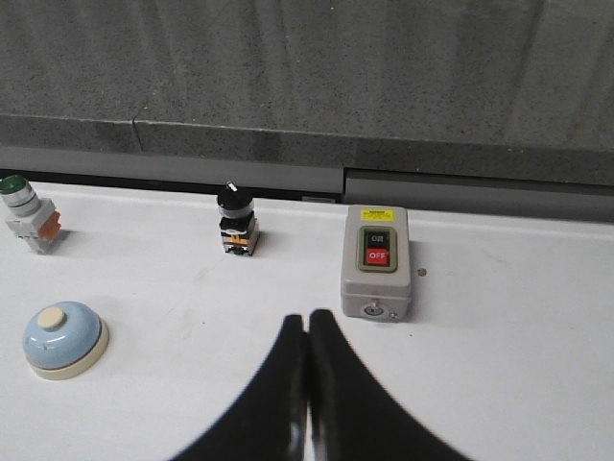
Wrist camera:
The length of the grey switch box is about 11 cm.
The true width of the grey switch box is 6 cm.
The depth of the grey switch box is 40 cm.
